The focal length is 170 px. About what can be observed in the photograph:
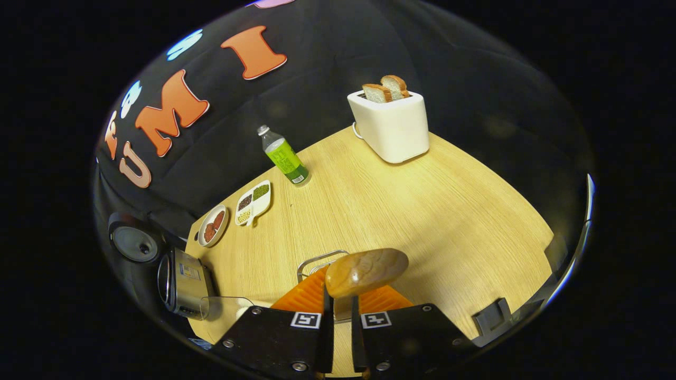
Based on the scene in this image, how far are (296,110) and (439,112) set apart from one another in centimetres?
60.3

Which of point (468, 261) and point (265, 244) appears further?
point (265, 244)

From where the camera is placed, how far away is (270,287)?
283mm

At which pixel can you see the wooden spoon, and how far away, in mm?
(365, 272), 84 mm

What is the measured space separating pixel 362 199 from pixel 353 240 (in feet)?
0.334

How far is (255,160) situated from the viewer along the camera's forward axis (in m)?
0.640

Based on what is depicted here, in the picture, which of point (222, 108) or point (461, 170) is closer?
point (461, 170)

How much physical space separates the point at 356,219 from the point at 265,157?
52.2 centimetres

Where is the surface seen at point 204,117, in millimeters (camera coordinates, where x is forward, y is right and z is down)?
(423, -500, -321)

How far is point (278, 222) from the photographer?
1.336ft

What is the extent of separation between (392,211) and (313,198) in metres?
0.195

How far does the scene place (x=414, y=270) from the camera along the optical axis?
0.214 meters

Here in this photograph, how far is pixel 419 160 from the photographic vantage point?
1.168 ft

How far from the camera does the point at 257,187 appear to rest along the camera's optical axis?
555 millimetres

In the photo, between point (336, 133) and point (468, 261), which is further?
point (336, 133)

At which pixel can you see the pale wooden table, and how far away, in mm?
(422,211), 274 mm

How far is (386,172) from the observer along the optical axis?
0.372m

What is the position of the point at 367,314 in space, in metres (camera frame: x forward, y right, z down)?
(0.067, 0.015, 0.071)

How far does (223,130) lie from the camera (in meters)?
0.499
